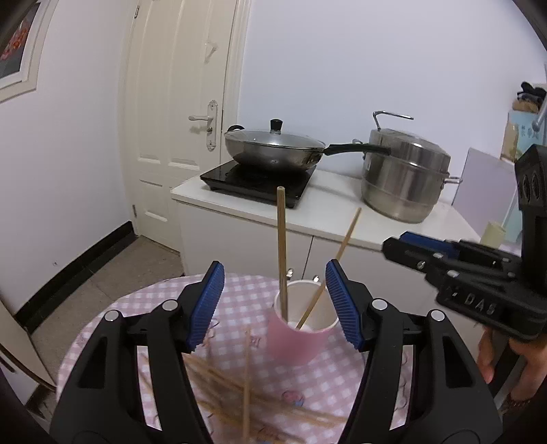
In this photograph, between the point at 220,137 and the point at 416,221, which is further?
the point at 220,137

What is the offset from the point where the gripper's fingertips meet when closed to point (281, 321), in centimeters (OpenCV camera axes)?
(0.6, 8.1, 7.0)

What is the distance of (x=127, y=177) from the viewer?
1.280 meters

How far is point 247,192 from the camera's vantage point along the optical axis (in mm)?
522

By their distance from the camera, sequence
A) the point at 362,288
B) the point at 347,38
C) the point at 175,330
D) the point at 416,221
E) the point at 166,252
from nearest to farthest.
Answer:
1. the point at 175,330
2. the point at 362,288
3. the point at 416,221
4. the point at 347,38
5. the point at 166,252

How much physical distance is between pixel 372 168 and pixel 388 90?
1.364ft

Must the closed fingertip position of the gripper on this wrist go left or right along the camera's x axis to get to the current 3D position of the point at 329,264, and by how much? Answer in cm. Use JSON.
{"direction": "right", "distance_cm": 3.1}

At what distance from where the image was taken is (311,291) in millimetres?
258

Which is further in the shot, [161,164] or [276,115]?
[161,164]

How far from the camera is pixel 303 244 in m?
0.480

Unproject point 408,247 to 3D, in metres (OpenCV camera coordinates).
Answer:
(0.096, 0.027, 0.129)

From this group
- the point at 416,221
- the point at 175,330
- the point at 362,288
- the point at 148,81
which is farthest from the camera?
the point at 148,81

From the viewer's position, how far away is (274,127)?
62.3 cm

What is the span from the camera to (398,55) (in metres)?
0.570

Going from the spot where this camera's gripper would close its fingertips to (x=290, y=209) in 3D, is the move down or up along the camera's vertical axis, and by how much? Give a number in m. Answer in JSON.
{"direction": "up", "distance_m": 0.038}

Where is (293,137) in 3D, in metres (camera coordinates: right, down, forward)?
(0.063, -0.248, 0.689)

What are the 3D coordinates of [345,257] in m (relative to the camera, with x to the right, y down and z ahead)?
(0.162, 0.107, 0.459)

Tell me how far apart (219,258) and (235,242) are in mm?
86

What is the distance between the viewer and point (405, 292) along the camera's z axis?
17.53 inches

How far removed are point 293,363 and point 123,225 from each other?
1.703m

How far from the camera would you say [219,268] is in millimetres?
110

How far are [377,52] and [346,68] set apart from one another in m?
0.160

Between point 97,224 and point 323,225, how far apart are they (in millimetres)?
1563

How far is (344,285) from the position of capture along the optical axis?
92 mm

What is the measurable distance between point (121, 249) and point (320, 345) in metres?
1.667

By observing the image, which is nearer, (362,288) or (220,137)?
(362,288)

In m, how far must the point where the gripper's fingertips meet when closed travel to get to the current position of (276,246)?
0.373
